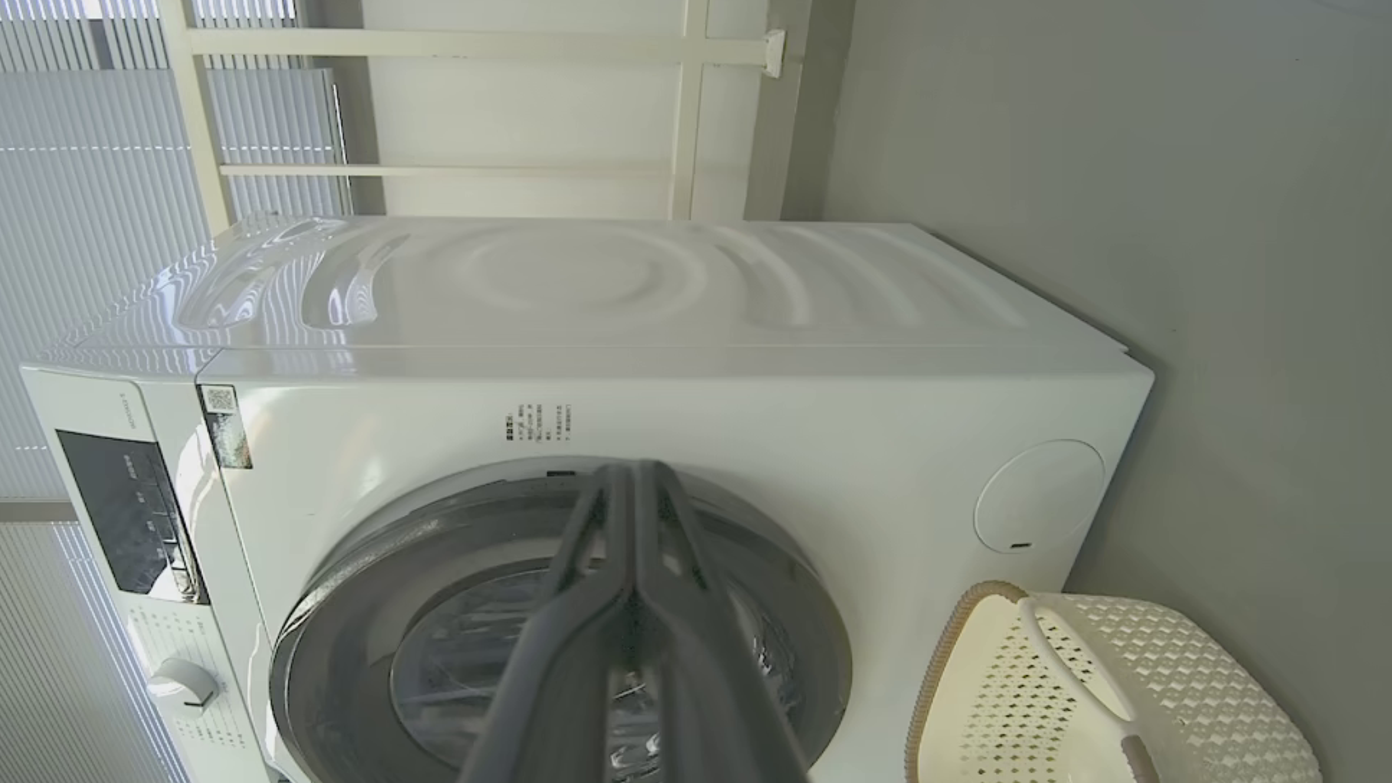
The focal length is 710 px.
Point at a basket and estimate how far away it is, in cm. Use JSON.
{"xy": [1050, 741], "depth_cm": 59.4}
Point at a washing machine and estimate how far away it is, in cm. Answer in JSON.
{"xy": [340, 410], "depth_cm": 45.5}
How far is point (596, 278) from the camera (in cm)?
59.4
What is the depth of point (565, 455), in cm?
47.8
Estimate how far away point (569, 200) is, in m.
1.160
